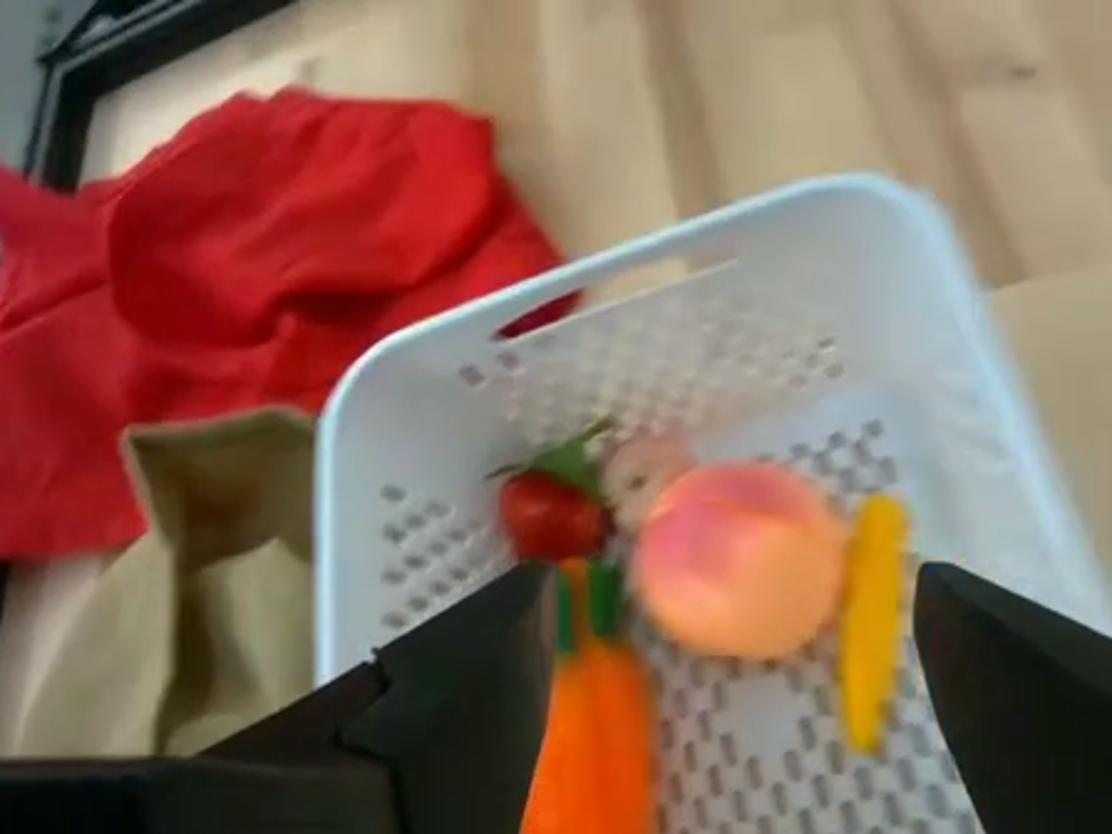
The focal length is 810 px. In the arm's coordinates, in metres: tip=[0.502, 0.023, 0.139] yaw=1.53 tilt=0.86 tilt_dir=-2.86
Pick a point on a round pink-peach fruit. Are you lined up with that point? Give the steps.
Round pink-peach fruit: at (735, 557)
Going straight down, the gripper lands at: (859, 710)
Offset right in the picture ≈ -0.021 m
Offset up in the picture ≈ 0.032 m
Picture right, in the arm's axes = (cos(yaw), sin(yaw)) = (cos(1.53), sin(1.53)) = (0.041, 0.999)
Picture up, in the arm's axes = (-sin(yaw), cos(yaw)) = (-0.999, 0.041)
Move = offset right * picture right + offset up * picture up = -0.021 * (0.041, 0.999) + 0.032 * (-0.999, 0.041) = (-0.033, -0.020) m
Goal = tip + move = (0.502, 0.023) + (-0.033, -0.020) = (0.469, 0.003) m
Length of the move = sqrt((-0.033)^2 + (-0.020)^2) = 0.039 m
Lined up (within 0.02 m)? 0.039 >= 0.02, so no
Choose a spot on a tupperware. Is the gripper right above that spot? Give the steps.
Tupperware: at (415, 408)
Going straight down, the gripper lands at: (859, 710)
Offset right in the picture ≈ -0.095 m
Offset up in the picture ≈ 0.070 m
Picture right, in the arm's axes = (cos(yaw), sin(yaw)) = (cos(1.53), sin(1.53)) = (0.041, 0.999)
Picture up, in the arm's axes = (-sin(yaw), cos(yaw)) = (-0.999, 0.041)
Move = offset right * picture right + offset up * picture up = -0.095 * (0.041, 0.999) + 0.070 * (-0.999, 0.041) = (-0.074, -0.092) m
Goal = tip + move = (0.502, 0.023) + (-0.074, -0.092) = (0.428, -0.069) m
Length of the move = sqrt((-0.074)^2 + (-0.092)^2) = 0.118 m
Lined up (within 0.02 m)? 0.118 >= 0.02, so no
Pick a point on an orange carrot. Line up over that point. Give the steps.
Orange carrot: at (587, 760)
Going straight down, the gripper lands at: (859, 710)
Offset right in the picture ≈ -0.064 m
Offset up in the picture ≈ -0.012 m
Picture right, in the arm's axes = (cos(yaw), sin(yaw)) = (cos(1.53), sin(1.53)) = (0.041, 0.999)
Picture up, in the arm's axes = (-sin(yaw), cos(yaw)) = (-0.999, 0.041)
Move = offset right * picture right + offset up * picture up = -0.064 * (0.041, 0.999) + (-0.012) * (-0.999, 0.041) = (0.009, -0.064) m
Goal = tip + move = (0.502, 0.023) + (0.009, -0.064) = (0.511, -0.041) m
Length of the move = sqrt(0.009^2 + (-0.064)^2) = 0.065 m
Lined up already (within 0.02 m)? 0.065 >= 0.02, so no
